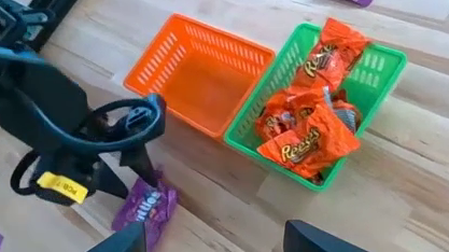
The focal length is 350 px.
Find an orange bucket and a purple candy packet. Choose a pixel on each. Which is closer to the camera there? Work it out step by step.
Orange bucket: at (201, 66), depth ≈ 46.2 cm
Purple candy packet: at (150, 206), depth ≈ 41.1 cm
Comparison: 41.1 < 46.2
Closer: purple candy packet
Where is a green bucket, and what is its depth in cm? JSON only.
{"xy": [369, 82], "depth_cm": 37.0}
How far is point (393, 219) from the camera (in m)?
0.335
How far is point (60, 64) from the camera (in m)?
0.567
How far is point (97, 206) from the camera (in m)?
0.459
